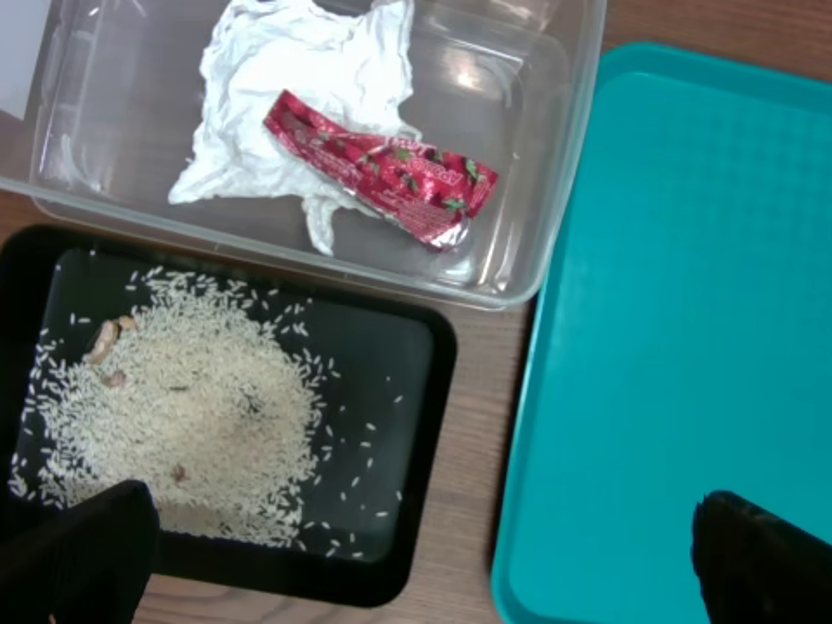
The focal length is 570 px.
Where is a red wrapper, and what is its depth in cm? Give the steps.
Position in the image: (429, 188)
Edge pixels: (270, 112), (475, 215)
Size in pixels = sqrt((475 - 270)**2 + (215 - 112)**2) = 229 px
True size ~ 13.2 cm
Distance = focal length * true size / size in pixels = 570 * 13.2 / 229 = 32.9 cm
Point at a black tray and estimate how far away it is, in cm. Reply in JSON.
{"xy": [389, 338], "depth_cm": 37.5}
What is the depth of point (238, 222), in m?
0.36
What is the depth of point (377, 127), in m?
0.34
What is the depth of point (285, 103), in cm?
32.6
